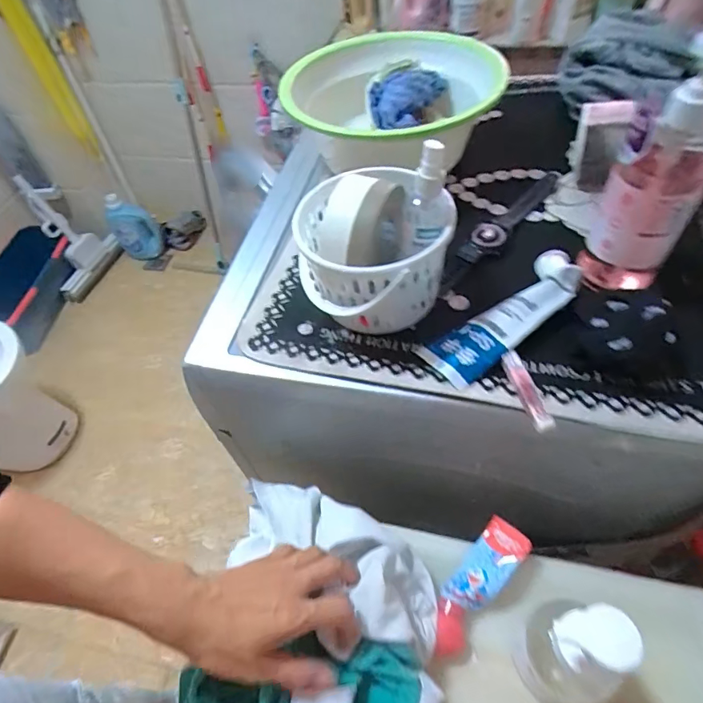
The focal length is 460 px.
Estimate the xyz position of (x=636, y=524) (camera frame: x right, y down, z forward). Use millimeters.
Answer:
(315, 192, 504)

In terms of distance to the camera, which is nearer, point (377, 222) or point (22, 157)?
point (377, 222)

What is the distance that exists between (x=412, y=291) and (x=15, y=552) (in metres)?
0.329

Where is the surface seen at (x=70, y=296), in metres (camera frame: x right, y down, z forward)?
(-1.183, -0.231, 1.918)

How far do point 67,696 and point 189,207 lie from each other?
2247 millimetres

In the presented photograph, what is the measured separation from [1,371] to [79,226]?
863mm

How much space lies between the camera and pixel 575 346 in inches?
15.26

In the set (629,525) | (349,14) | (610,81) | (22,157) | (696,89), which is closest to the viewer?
(696,89)

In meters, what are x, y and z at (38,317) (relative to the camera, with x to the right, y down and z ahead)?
(-1.288, -0.140, 1.870)

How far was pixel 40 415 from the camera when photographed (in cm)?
150.1

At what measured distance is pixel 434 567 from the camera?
0.449 meters

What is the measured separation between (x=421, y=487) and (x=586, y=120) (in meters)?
0.455

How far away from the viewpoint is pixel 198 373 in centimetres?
43.7

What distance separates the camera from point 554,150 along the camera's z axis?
0.757 metres

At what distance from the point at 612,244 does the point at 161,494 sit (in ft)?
4.442

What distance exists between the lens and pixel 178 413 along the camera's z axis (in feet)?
5.089

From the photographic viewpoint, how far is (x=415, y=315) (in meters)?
0.429

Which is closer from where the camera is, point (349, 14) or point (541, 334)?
point (541, 334)

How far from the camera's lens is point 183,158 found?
2110mm

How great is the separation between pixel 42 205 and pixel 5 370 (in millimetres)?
799

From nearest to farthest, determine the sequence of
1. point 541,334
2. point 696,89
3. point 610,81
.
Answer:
1. point 696,89
2. point 541,334
3. point 610,81

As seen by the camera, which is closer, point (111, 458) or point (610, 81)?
point (610, 81)

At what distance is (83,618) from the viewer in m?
1.176
